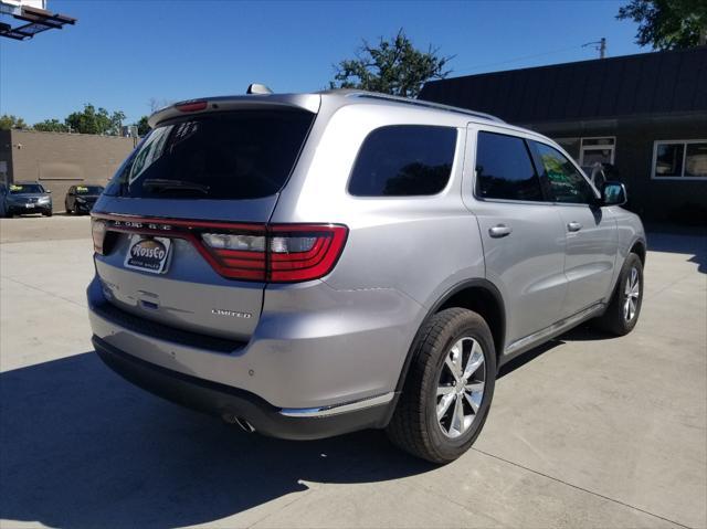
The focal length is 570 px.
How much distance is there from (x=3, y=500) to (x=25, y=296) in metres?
4.96

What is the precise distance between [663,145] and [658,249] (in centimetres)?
792

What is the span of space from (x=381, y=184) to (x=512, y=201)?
1.22m

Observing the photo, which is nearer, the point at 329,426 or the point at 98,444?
the point at 329,426

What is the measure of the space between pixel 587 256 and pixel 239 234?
309 centimetres

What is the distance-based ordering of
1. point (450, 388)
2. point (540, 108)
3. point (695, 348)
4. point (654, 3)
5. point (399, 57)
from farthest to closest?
point (399, 57)
point (654, 3)
point (540, 108)
point (695, 348)
point (450, 388)

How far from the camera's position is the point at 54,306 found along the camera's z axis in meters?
6.49

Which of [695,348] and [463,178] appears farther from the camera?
[695,348]

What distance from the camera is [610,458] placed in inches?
123

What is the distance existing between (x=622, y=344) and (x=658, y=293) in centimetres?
286

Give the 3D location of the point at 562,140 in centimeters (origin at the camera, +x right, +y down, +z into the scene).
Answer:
(741, -438, 2003)

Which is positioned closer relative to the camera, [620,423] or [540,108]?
[620,423]

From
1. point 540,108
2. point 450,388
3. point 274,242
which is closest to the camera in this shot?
point 274,242

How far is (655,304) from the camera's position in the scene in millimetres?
6875

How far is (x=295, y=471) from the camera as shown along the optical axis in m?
2.99

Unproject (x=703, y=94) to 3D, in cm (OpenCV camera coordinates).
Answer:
(921, -448, 1490)

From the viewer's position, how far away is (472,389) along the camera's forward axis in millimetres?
3088

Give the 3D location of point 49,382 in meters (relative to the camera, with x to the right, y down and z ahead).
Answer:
(-2.25, 0.88, 4.19)

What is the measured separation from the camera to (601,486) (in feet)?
9.34

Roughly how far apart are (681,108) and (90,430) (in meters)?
16.5

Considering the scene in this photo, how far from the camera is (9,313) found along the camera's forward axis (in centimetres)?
619

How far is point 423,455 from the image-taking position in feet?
9.40

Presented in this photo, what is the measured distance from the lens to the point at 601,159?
64.0 ft
